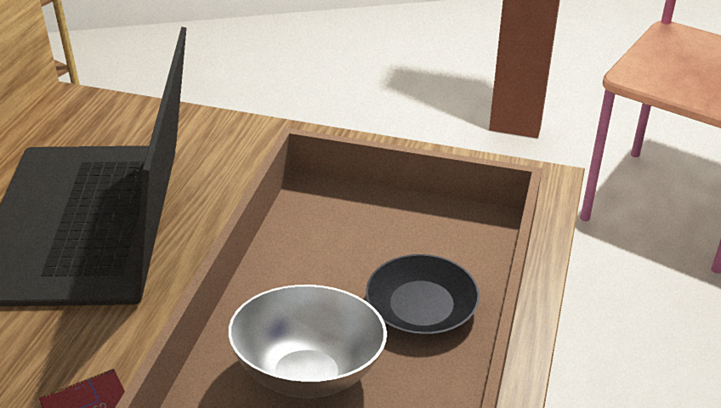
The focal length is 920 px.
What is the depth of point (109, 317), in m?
1.220
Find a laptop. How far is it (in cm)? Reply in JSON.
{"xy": [88, 215], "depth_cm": 136.5}
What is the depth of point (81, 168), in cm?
145.6
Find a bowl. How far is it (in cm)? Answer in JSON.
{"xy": [307, 339], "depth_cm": 116.9}
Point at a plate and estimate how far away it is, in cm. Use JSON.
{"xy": [422, 293], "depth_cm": 124.6}
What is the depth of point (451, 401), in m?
1.107
